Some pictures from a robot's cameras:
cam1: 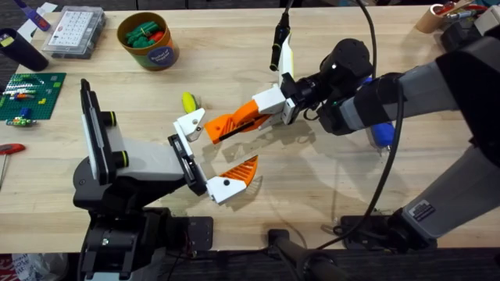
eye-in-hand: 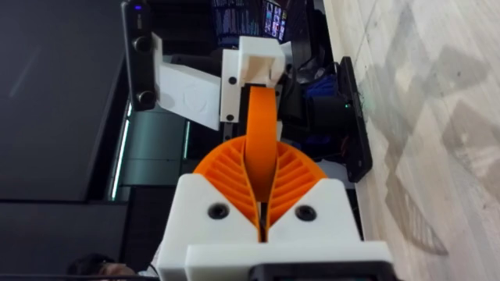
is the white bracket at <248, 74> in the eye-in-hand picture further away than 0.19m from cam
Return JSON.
{"estimate": true}
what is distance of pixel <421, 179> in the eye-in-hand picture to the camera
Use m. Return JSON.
{"estimate_m": 0.285}
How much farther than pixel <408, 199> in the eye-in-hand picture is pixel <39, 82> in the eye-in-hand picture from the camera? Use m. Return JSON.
{"estimate_m": 1.993}
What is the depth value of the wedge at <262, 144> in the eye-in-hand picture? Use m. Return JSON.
{"estimate_m": 0.148}
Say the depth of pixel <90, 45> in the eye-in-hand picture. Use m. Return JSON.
{"estimate_m": 2.445}
